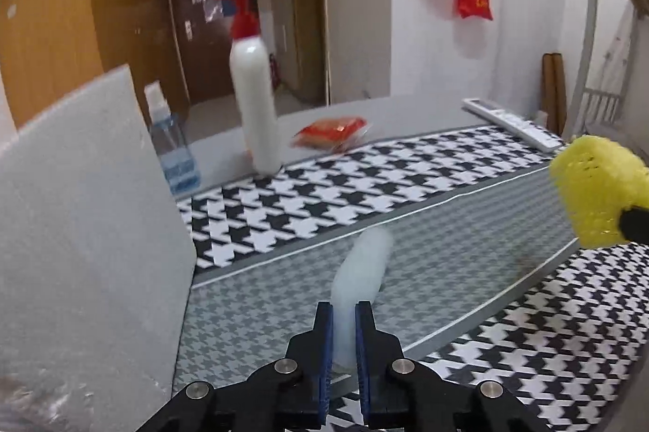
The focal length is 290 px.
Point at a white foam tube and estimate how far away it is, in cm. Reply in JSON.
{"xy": [360, 276], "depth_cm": 14.6}
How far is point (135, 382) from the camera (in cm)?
10.4
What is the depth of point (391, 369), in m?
0.077
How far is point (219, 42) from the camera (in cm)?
266.3
